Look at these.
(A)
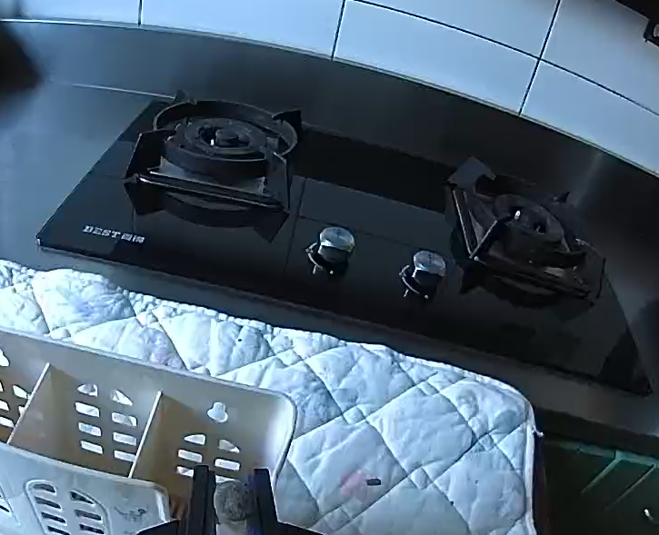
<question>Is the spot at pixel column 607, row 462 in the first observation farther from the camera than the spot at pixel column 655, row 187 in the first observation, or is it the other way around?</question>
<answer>spot at pixel column 655, row 187 in the first observation</answer>
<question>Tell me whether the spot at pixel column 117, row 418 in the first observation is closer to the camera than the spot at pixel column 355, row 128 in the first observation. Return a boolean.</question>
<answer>true</answer>
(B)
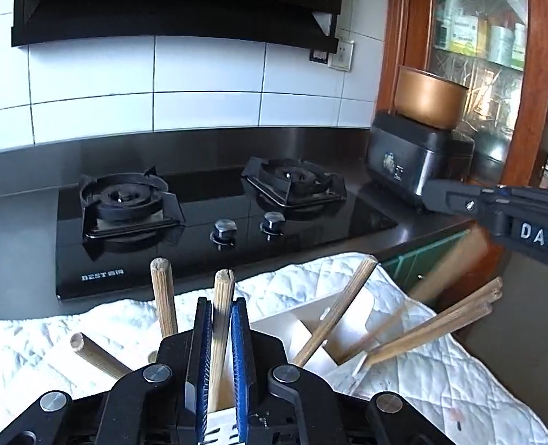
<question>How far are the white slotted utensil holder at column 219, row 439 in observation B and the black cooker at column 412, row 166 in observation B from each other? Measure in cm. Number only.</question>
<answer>84.2</answer>
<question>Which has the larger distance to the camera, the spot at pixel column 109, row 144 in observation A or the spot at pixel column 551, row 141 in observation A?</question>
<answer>spot at pixel column 551, row 141 in observation A</answer>
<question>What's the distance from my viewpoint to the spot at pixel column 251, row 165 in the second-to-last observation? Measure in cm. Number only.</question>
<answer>68.9</answer>
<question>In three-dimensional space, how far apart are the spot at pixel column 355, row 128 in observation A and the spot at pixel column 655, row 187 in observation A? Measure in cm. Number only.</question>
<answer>57.3</answer>
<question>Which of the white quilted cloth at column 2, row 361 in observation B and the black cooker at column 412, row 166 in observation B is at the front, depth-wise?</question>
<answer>white quilted cloth</answer>
